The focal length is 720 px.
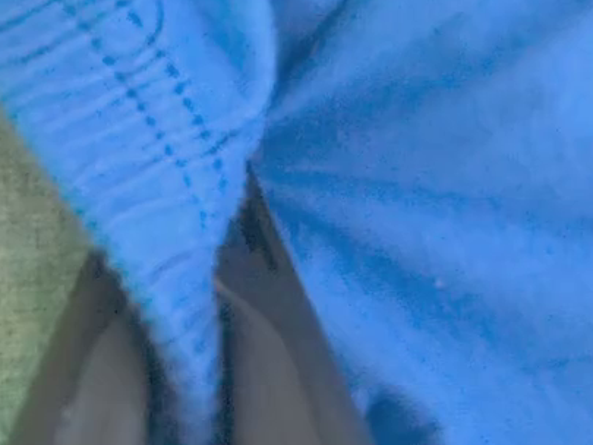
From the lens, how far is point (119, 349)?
0.071 metres

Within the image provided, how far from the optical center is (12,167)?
0.086m

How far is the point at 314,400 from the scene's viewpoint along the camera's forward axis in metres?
0.069

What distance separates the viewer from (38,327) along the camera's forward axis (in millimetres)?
88

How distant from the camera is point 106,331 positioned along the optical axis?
0.236 feet

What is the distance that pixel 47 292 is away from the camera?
0.290ft

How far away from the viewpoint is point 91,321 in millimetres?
72
